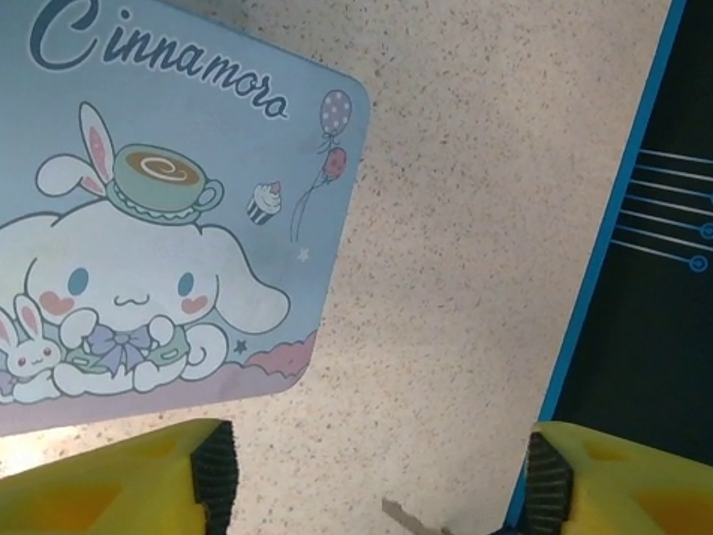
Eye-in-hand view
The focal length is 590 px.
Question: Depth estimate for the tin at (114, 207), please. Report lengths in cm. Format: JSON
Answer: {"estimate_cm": 16.9}

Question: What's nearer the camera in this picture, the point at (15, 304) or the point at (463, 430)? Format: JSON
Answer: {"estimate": "point at (15, 304)"}

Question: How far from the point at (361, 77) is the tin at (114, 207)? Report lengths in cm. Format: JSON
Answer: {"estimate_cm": 19.1}

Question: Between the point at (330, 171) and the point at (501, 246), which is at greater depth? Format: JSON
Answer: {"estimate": "point at (501, 246)"}

